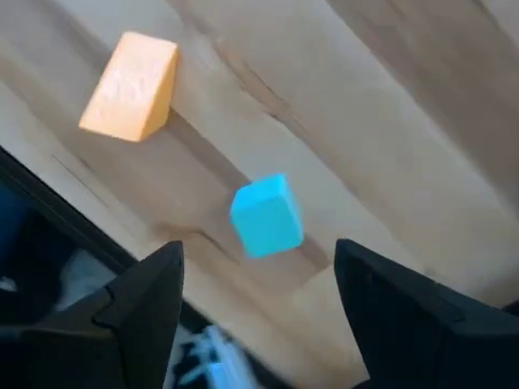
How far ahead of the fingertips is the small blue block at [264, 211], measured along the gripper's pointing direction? ~61 millimetres
